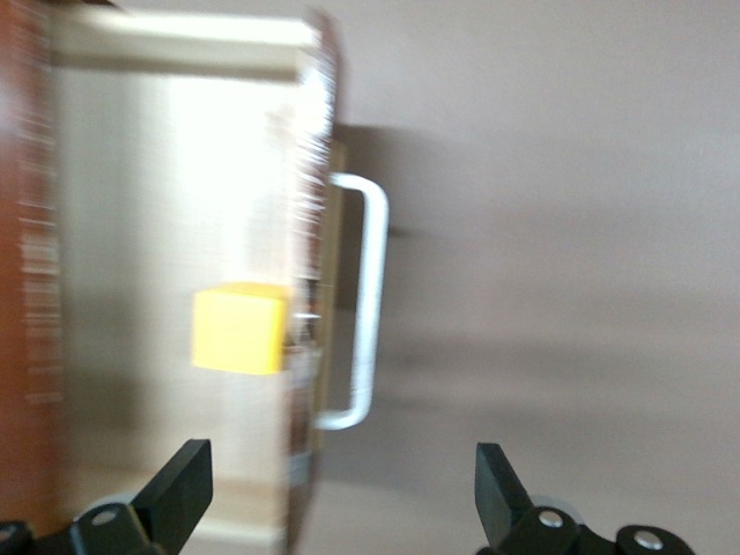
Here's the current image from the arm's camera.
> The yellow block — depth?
10.8 in
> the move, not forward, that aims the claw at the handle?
right 0.5 in, up 4.1 in
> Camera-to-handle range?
11.6 in
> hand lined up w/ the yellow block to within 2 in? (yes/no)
no
